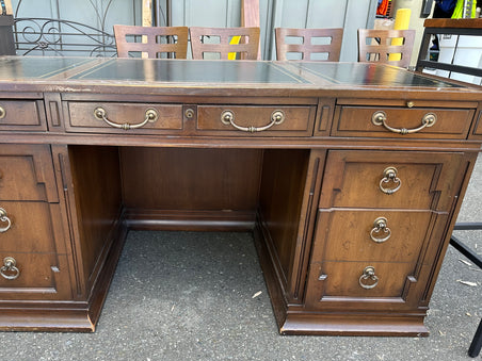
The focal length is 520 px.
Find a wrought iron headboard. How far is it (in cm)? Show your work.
Position in the image: (61, 38)
Edge pixels: (14, 33), (114, 44)
Size in the image = sqrt((114 - 14)^2 + (44 - 33)^2) = 101 px
Real size ≈ 66.3 cm
Depth = focal length * real size / size in the image = 520 * 66.3 / 101 = 341.3 cm
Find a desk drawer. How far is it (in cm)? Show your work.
Position in the image: (391, 180)
Edge pixels: (323, 181), (461, 179)
Size in the image = sqrt((461 - 323)^2 + (181 - 179)^2) = 138 px
Real size ≈ 35.9 cm
Depth = focal length * real size / size in the image = 520 * 35.9 / 138 = 135.3 cm
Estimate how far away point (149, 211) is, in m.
2.085
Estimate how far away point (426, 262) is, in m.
1.469
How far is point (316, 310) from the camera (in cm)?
153.1
